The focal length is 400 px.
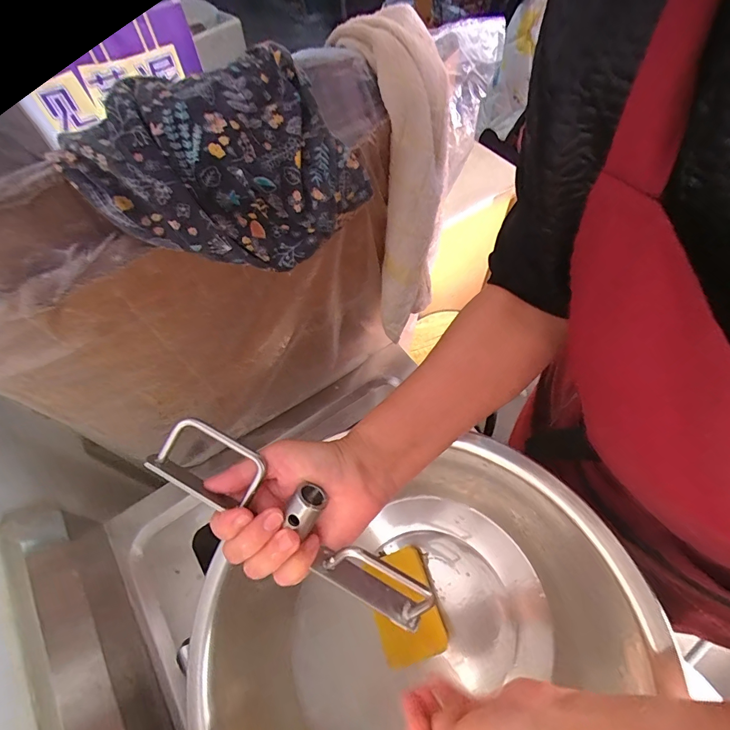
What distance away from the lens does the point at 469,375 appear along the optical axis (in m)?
0.315

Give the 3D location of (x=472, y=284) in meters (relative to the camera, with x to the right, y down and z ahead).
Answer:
(0.312, -0.236, 1.157)

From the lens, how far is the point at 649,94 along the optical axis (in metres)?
0.166

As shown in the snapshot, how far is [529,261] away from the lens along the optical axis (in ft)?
0.961

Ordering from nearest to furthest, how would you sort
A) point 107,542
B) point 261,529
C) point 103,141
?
point 103,141 → point 261,529 → point 107,542

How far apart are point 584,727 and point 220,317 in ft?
1.237

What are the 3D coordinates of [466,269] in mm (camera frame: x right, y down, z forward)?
(283, -267, 1113)

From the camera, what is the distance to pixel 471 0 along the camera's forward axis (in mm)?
1798

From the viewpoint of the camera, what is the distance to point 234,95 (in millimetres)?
255

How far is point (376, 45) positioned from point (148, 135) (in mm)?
192

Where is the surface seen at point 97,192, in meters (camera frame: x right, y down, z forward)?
(-0.156, -0.101, 0.233)

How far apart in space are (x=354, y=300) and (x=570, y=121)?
0.281 m

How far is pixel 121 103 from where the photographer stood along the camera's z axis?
0.237 metres

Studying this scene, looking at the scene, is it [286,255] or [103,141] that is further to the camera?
[286,255]

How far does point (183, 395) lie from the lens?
0.394 meters

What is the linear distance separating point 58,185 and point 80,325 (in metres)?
0.084

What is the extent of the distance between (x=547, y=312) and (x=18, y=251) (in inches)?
14.29

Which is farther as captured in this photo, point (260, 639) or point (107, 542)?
point (107, 542)

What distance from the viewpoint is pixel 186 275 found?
28.1 centimetres

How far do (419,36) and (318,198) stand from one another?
0.534 ft

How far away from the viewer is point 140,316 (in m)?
0.288

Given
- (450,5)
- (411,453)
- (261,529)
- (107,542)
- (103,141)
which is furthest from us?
(450,5)

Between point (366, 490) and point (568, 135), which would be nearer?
point (568, 135)
